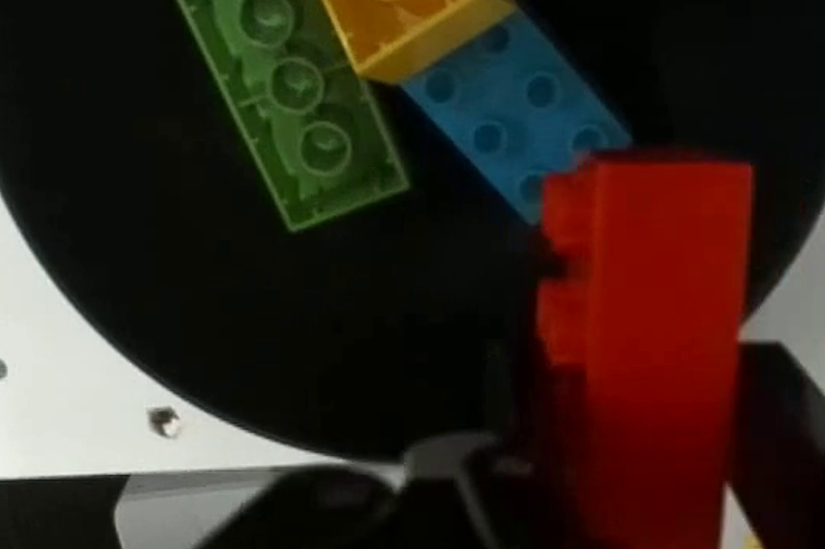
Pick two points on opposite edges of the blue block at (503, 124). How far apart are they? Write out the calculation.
True size ~ 3.1 cm
Edge pixels: (464, 158), (571, 65)
Apparent size = sqrt((571 - 464)**2 + (158 - 65)**2) = 142 px
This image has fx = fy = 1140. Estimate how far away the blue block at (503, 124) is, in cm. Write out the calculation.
Distance from the camera = focal length * true size / apparent size = 1140 * 3.1 / 142 = 24.9 cm
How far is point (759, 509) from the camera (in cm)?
15.7
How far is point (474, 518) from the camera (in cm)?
11.8
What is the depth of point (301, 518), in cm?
11.4
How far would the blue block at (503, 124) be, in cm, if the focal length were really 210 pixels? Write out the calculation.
Distance from the camera = focal length * true size / apparent size = 210 * 3.1 / 142 = 4.6 cm
